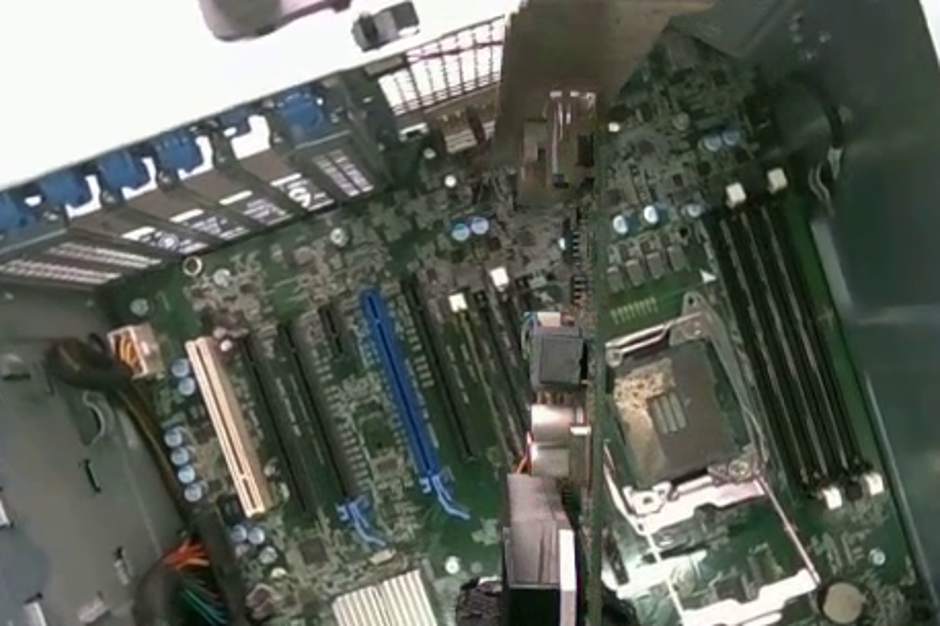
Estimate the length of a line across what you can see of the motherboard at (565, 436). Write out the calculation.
Actual size ≈ 30.9 cm
Endpoints: (241, 583), (834, 315)
Apparent size = √((834 − 241)² + (583 − 315)²) = 651 px
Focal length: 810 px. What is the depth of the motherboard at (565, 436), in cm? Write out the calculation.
Distance = focal length × actual size / apparent size = 810 × 30.9 / 651 = 38.4 cm
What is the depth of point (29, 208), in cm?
26.7
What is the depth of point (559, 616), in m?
0.125
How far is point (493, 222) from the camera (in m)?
0.379
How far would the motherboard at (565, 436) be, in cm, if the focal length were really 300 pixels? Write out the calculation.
Distance = focal length × actual size / apparent size = 300 × 30.9 / 651 = 14.2 cm
